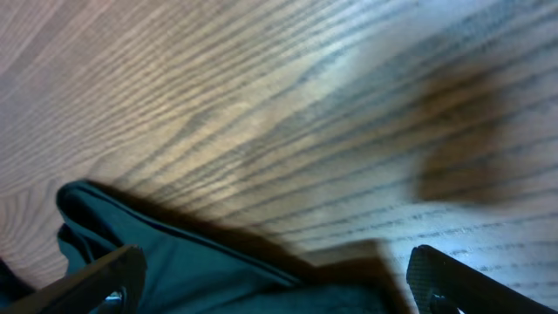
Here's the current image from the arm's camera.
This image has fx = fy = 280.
Prompt: how far away is the surface at (x=493, y=215) from the camera in this shot
Options: 103 millimetres | 176 millimetres
Response: 103 millimetres

Prompt: How much distance separates the camera from the surface at (x=240, y=154)?
Options: 146 millimetres | 88 millimetres | 404 millimetres | 243 millimetres
Response: 146 millimetres

Prompt: How far is the surface at (x=137, y=165) beyond the surface at (x=371, y=278) as seen from the camera?
Options: 52 millimetres | 14 millimetres | 27 millimetres
Response: 52 millimetres

Prompt: What's the z-distance of the surface at (x=486, y=21) from the camera?
Options: 50 millimetres | 89 millimetres
Response: 89 millimetres

Prompt: Between the surface at (x=472, y=37) and the surface at (x=486, y=21), how far is it?
Response: 5 millimetres.

Prompt: Compute the depth of the surface at (x=145, y=144) in camera coordinates.
Options: 315 millimetres | 176 millimetres
Response: 176 millimetres

